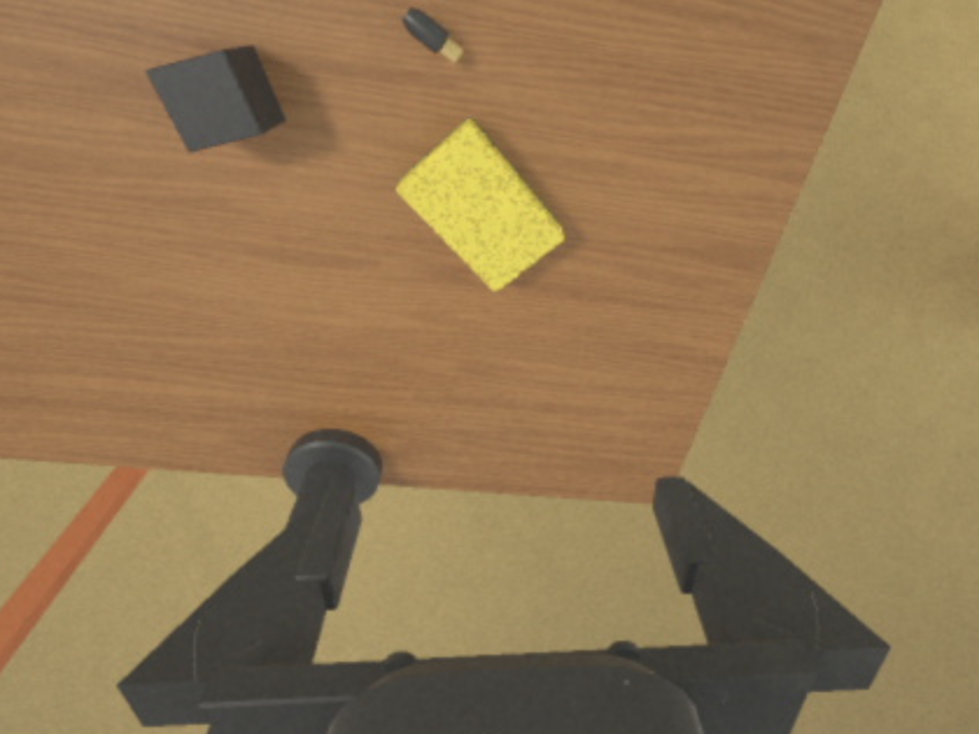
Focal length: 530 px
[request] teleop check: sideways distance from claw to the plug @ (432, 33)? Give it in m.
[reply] left by 0.04
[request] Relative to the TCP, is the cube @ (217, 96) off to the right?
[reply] Nope
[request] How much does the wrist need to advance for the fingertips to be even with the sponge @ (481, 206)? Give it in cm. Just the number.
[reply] 27
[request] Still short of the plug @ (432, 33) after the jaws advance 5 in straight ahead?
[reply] Yep
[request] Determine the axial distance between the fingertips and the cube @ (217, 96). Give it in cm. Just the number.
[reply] 24
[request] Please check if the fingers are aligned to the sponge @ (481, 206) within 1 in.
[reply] Yep
